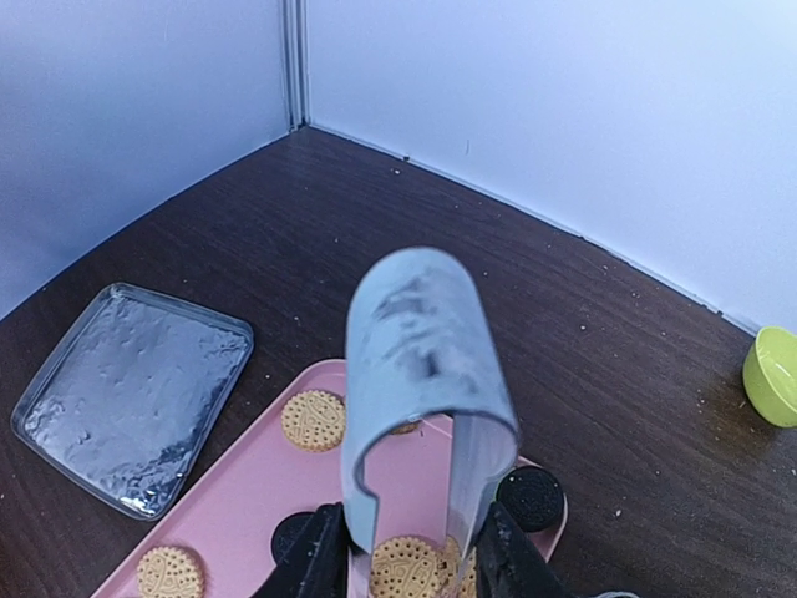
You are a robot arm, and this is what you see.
1. Would lifting the pink tray seen at (264, 480) straight up in the picture leave it on the right side of the image?
No
2. Which side of centre, left or right, is the only one the part of the pink tray seen at (264, 480) is present in?
Left
